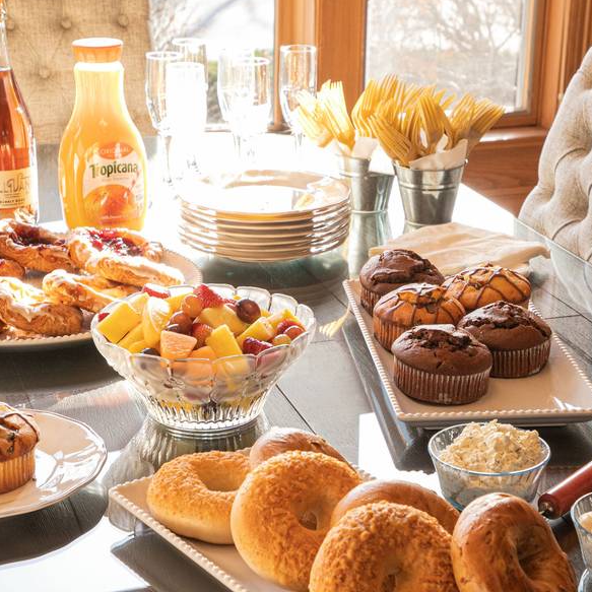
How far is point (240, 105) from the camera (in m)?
1.66
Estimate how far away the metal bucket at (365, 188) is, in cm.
170.1
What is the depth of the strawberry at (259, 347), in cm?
100.7
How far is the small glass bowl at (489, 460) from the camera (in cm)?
89.6
